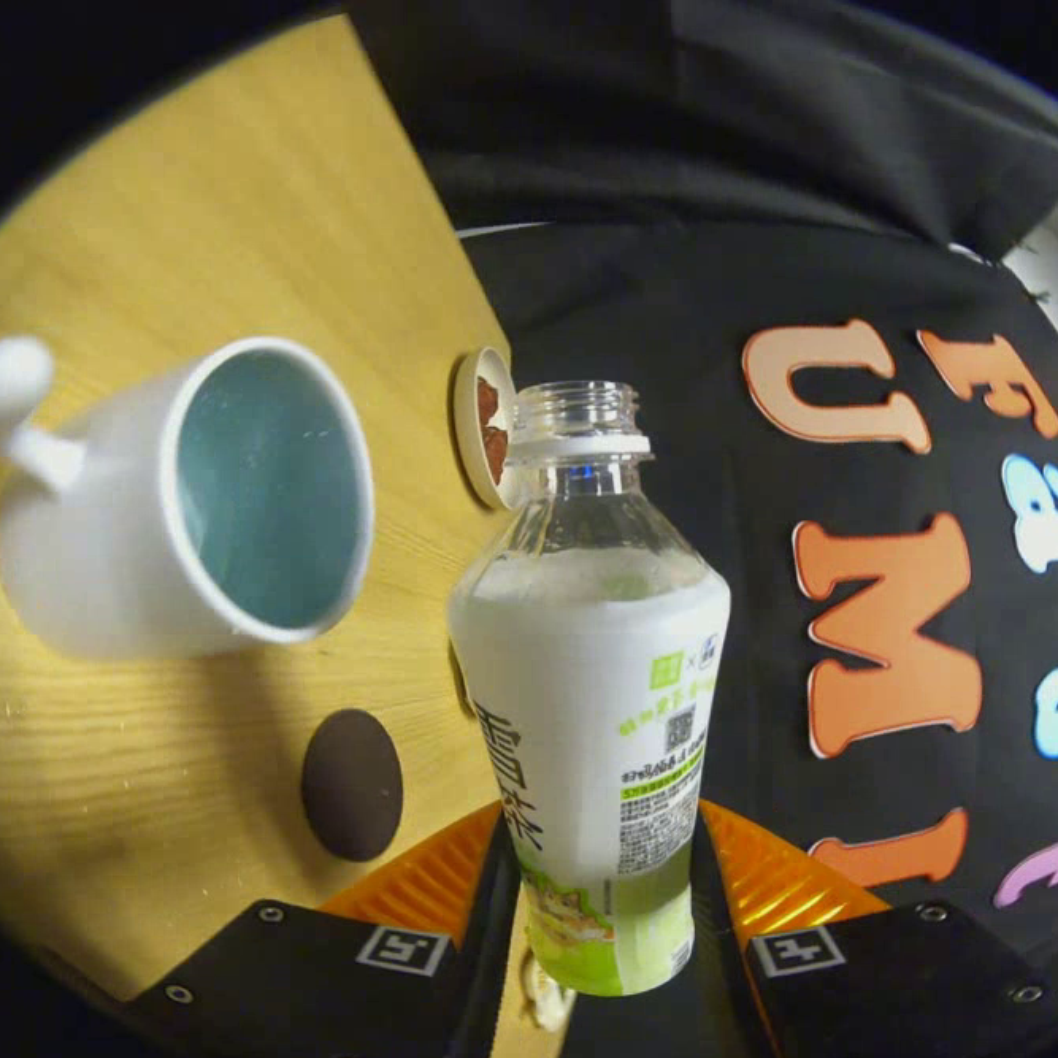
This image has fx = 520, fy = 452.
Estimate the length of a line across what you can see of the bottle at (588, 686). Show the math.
True size ≈ 4.8 cm
Edges: (462, 673), (711, 700)
Size in pixels = sqrt((711 - 462)^2 + (700 - 673)^2) = 250 px
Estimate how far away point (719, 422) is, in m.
0.602
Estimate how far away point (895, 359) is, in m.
0.616
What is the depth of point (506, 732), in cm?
9.5
